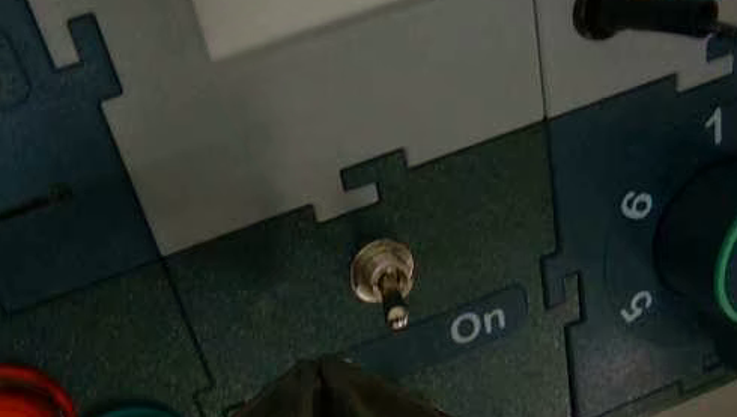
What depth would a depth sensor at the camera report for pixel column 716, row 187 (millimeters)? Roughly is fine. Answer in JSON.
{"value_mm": 186}
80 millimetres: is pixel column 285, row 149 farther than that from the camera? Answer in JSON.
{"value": true}
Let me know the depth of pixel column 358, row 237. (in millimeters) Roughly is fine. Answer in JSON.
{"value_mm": 161}
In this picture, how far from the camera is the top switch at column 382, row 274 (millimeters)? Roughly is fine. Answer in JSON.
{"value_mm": 161}
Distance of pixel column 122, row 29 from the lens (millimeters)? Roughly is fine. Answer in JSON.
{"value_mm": 127}
